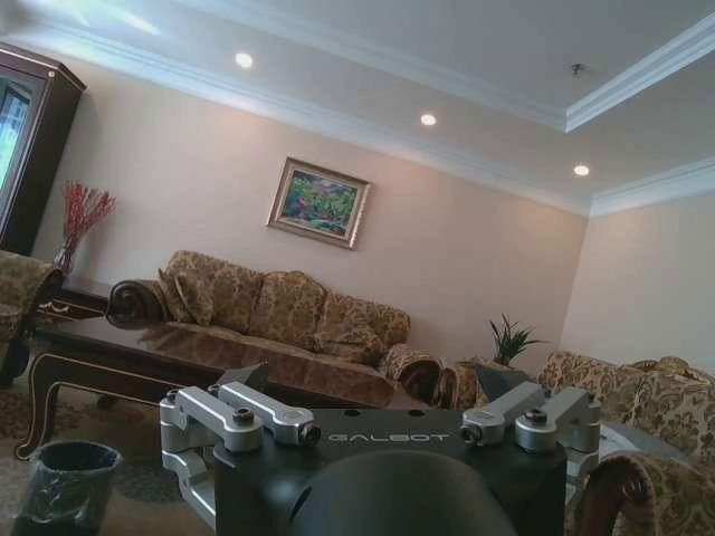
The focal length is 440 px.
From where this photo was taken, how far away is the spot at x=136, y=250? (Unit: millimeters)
3652 millimeters.
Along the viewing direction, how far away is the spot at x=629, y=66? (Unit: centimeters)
250.4 centimeters.
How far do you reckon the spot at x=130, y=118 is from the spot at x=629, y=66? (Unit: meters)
3.685 meters.
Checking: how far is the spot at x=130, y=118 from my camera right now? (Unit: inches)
145.1 inches.
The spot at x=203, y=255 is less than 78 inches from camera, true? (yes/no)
No.
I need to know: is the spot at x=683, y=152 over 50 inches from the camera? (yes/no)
Yes.
